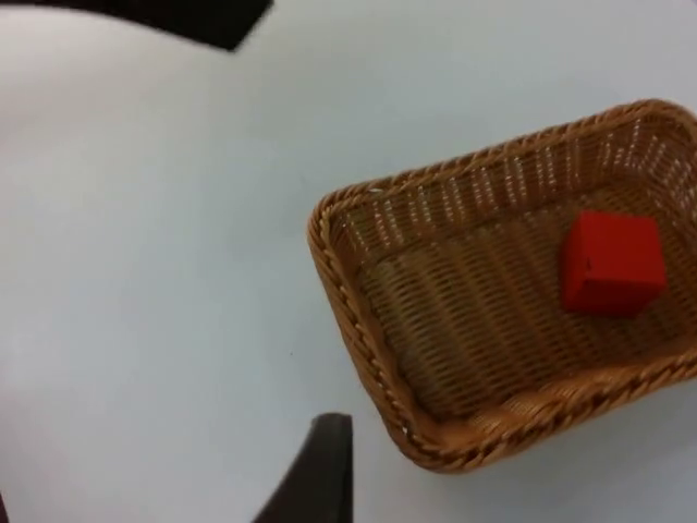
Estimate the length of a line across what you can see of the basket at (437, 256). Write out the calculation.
True size ≈ 18.7 cm
Opposite edges: (492, 147), (574, 424)
Size in pixels = √((574 − 492)² + (424 − 147)²) = 289 px
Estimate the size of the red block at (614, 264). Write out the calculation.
True size ≈ 6.4 cm
Opposite edges: (561, 260), (665, 268)
Size in pixels = √((665 − 561)² + (268 − 260)²) = 104 px
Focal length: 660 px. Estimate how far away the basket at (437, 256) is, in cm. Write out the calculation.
Distance = focal length × true size ÷ size in pixels = 660 × 18.7 ÷ 289 = 42.7 cm
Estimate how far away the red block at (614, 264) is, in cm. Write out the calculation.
Distance = focal length × true size ÷ size in pixels = 660 × 6.4 ÷ 104 = 40.6 cm
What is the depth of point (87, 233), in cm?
48.3
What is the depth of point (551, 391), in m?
0.40
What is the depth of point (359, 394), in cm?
43.2
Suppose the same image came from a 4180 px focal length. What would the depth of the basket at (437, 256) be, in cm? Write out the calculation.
Distance = focal length × true size ÷ size in pixels = 4180 × 18.7 ÷ 289 = 270.5 cm
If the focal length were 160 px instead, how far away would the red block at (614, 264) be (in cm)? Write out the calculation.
Distance = focal length × true size ÷ size in pixels = 160 × 6.4 ÷ 104 = 9.8 cm
